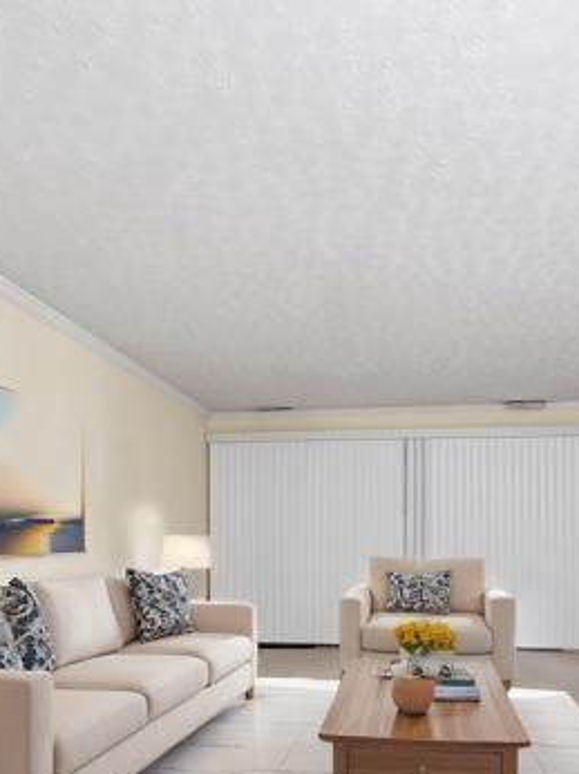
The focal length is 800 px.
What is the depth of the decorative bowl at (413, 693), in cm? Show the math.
Edges: (391, 695), (435, 695)
Actual size ≈ 17.9 cm
Size in the image = 435 - 391 = 44 px
Depth = focal length × actual size / size in the image = 800 × 17.9 / 44 = 325.5 cm
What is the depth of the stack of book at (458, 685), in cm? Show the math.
Edges: (435, 688), (480, 688)
Actual size ≈ 20.7 cm
Size in the image = 480 - 435 = 45 px
Depth = focal length × actual size / size in the image = 800 × 20.7 / 45 = 368.0 cm
